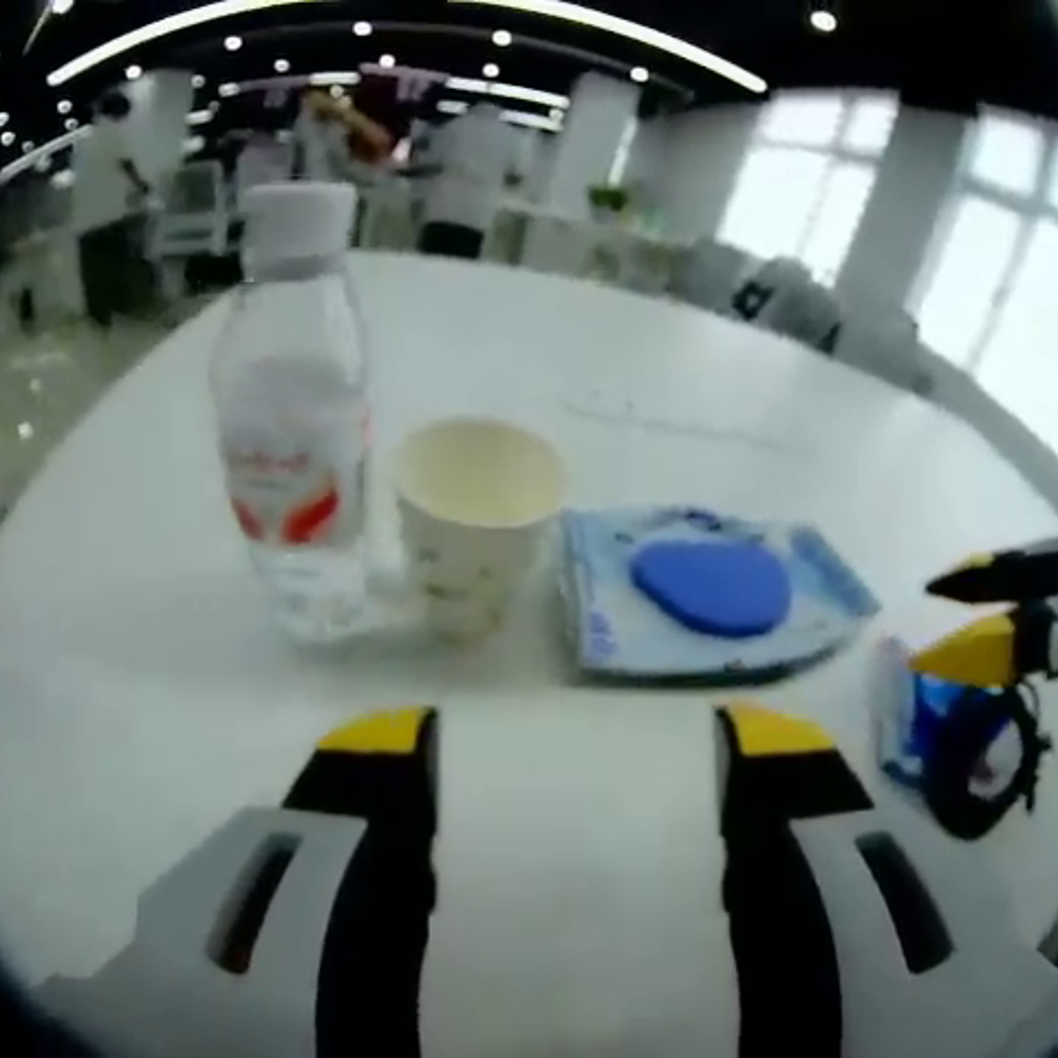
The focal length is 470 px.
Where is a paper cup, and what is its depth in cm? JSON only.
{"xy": [481, 483], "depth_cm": 17.9}
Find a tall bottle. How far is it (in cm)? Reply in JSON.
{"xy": [292, 358], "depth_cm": 11.0}
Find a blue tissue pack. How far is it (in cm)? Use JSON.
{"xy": [693, 596], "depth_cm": 24.8}
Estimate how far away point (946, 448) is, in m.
0.870
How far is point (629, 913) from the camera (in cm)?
12.6
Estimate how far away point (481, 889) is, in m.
0.124
